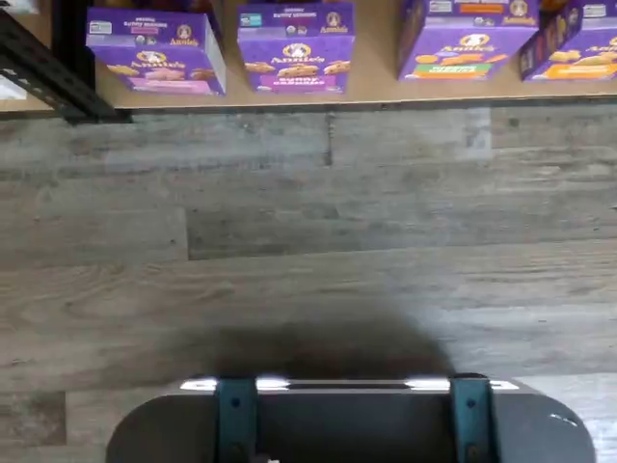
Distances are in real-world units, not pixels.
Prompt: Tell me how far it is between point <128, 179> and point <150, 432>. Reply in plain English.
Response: Looks like 483 millimeters.

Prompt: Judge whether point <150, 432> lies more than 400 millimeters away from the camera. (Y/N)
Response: Y

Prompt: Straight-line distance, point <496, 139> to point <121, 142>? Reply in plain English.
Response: 609 millimeters

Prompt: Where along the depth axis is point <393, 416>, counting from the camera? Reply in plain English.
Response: Roughly 595 millimeters from the viewpoint.

